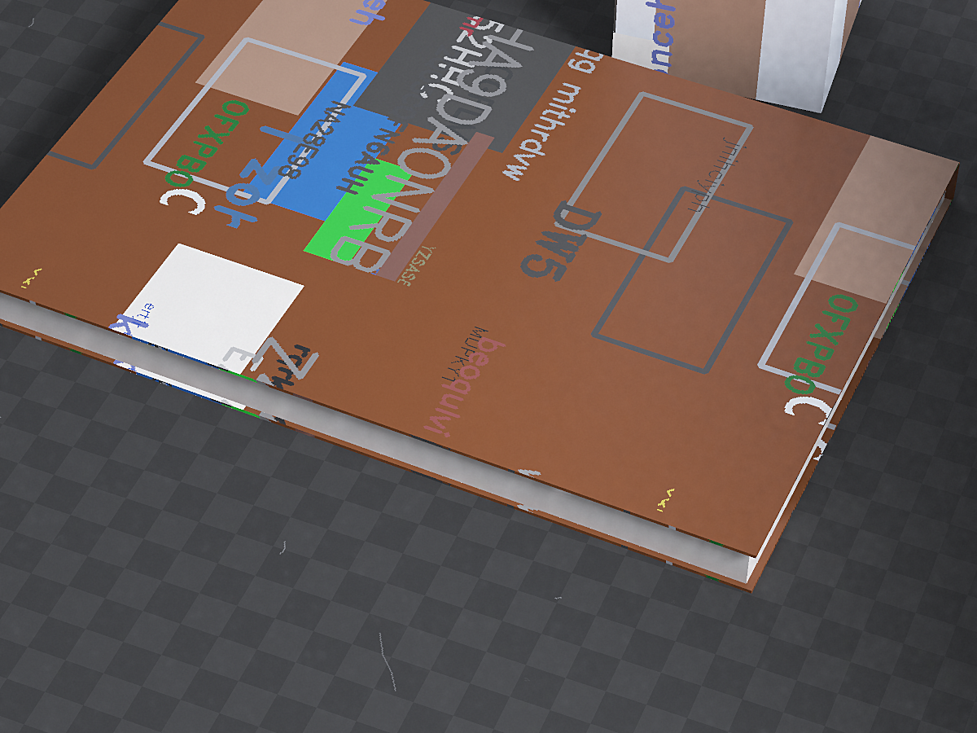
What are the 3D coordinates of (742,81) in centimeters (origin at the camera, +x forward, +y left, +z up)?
(78.9, -7.2, 8.1)

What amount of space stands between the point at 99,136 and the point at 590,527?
0.183m

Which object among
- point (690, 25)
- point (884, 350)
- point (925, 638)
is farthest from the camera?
point (690, 25)

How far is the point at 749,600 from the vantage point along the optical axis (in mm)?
668

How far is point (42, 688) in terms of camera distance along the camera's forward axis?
2.126 feet

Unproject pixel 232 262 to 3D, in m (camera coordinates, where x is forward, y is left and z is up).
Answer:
(0.726, 0.067, 0.027)

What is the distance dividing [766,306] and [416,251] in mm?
92

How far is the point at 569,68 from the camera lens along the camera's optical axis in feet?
2.560

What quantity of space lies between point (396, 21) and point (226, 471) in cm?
16.4

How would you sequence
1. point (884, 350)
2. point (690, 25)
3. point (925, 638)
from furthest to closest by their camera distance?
point (690, 25) > point (884, 350) > point (925, 638)

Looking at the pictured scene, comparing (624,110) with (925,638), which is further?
(624,110)

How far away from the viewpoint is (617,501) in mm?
670

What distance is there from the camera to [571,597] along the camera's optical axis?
66.8cm

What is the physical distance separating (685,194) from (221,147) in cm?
12.7

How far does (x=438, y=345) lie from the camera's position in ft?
2.315

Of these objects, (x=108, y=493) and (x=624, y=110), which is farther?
(x=624, y=110)

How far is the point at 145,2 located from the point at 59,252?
122 mm

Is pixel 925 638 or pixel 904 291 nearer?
pixel 925 638

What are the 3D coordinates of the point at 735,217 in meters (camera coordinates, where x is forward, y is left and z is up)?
(0.739, -0.066, 0.039)

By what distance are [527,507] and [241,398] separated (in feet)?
0.262

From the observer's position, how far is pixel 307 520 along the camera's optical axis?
2.245ft

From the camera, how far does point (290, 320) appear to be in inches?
28.01

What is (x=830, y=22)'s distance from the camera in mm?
765
